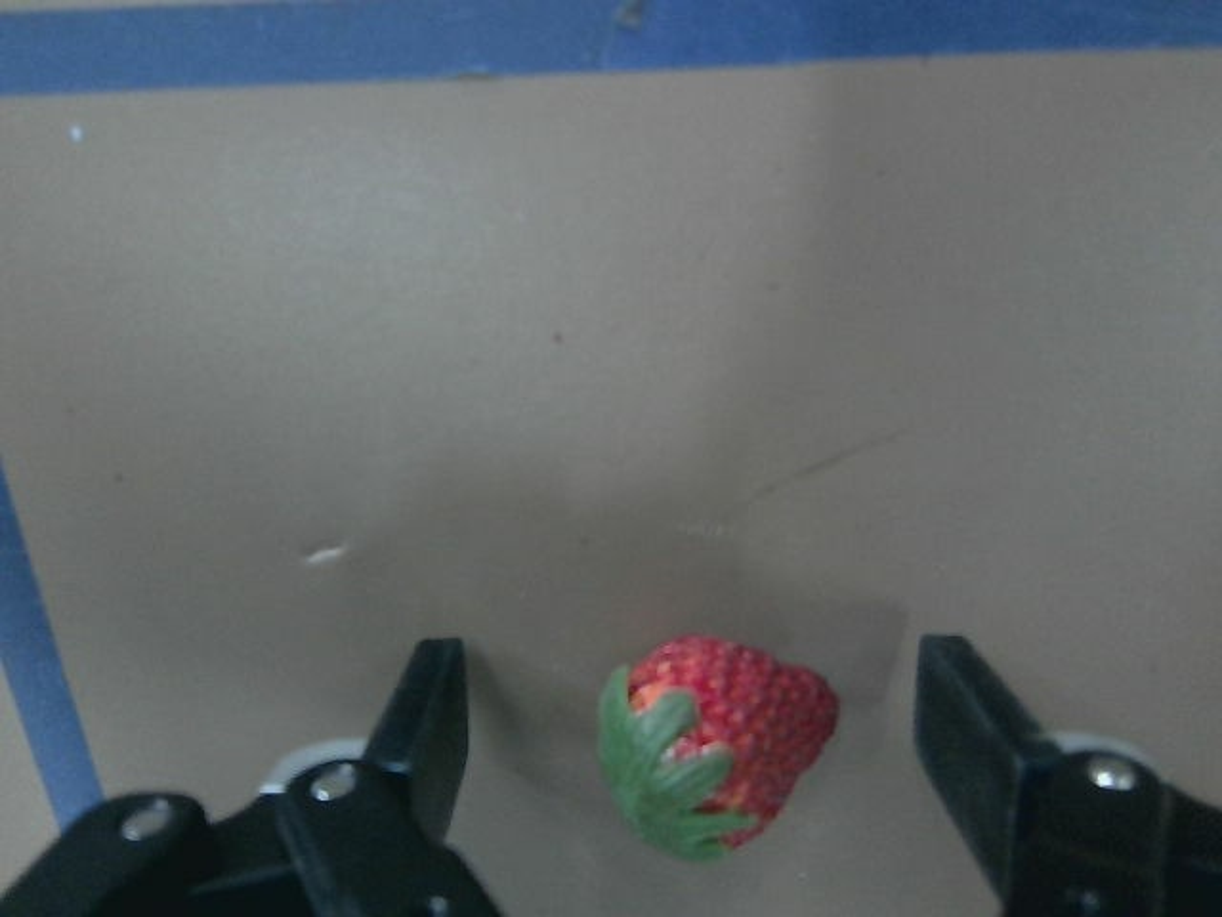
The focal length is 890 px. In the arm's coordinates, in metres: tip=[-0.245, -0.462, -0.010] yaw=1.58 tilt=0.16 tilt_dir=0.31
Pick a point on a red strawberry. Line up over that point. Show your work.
Red strawberry: at (711, 730)
Spot straight below the gripper: (690, 672)
Error right in the image ≈ 0.001 m
Error up in the image ≈ 0.006 m (measured parallel to the ground, though from here the point appears below the landing spot)
Image right, in the arm's axes = (cos(yaw), sin(yaw)) = (cos(1.58), sin(1.58)) = (-0.009, 1.000)
Image up, in the arm's axes = (-sin(yaw), cos(yaw)) = (-1.000, -0.009)
Move = error right × image right + error up × image up = 0.001 × (-0.009, 1.000) + 0.006 × (-1.000, -0.009) = (-0.006, 0.001) m
Target = tip + move = (-0.245, -0.462) + (-0.006, 0.001) = (-0.251, -0.461) m
Distance to move = √((-0.006)² + 0.001²) = 0.006 m
Lined up before the move (within 0.02 m)? 0.006 < 0.02, so yes
